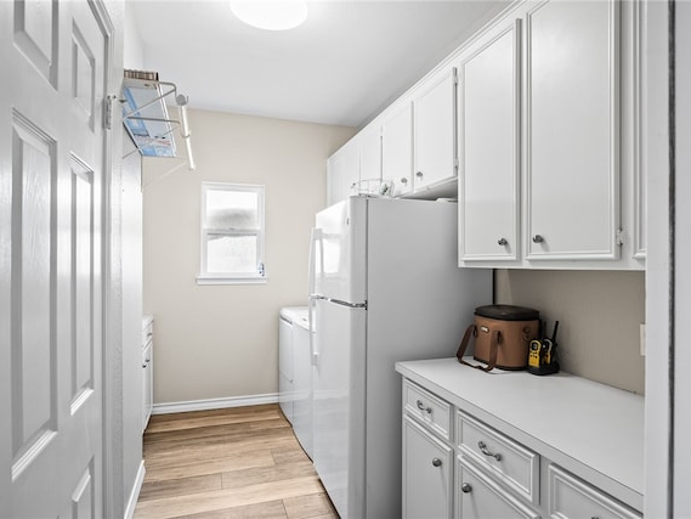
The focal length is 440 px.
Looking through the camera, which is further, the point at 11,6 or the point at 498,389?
the point at 498,389

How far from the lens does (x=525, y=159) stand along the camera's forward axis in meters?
1.67

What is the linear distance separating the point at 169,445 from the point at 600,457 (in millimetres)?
2908

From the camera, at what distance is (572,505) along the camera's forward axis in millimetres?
1095

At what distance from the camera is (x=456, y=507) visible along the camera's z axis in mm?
1583

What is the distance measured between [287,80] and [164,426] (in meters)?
2.81

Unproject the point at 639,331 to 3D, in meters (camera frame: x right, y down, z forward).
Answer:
(1.07, 0.26, 1.58)

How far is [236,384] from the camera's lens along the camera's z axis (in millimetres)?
3977

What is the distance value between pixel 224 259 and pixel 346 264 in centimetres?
219

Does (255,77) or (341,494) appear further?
(255,77)

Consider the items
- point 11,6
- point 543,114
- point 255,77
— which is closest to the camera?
point 11,6

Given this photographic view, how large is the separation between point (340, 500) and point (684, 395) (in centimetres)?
205

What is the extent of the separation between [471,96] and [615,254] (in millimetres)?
1046

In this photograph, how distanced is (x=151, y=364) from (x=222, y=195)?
1548mm

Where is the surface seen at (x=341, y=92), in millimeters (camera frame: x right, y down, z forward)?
(-27, -1315, 3478)

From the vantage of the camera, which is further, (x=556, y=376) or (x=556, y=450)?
(x=556, y=376)

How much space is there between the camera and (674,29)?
1.45ft

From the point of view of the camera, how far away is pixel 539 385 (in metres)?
1.72

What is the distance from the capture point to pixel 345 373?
6.92 ft

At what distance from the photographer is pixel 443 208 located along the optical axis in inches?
87.9

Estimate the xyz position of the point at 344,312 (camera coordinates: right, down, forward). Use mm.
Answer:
(-5, 260, 2145)

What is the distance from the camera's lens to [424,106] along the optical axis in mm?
2448

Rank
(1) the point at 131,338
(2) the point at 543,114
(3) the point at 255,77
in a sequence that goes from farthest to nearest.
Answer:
1. (3) the point at 255,77
2. (1) the point at 131,338
3. (2) the point at 543,114
